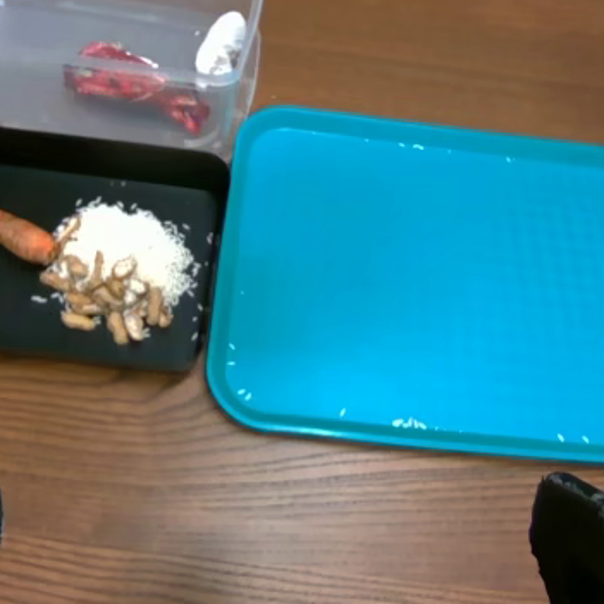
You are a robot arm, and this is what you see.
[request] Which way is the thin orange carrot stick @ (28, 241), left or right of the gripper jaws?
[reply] left
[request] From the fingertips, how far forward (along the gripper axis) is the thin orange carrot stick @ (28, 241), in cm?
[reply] roughly 32.9 cm
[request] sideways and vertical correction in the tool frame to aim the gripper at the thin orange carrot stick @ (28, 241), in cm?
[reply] left by 18.4 cm, then down by 7.8 cm
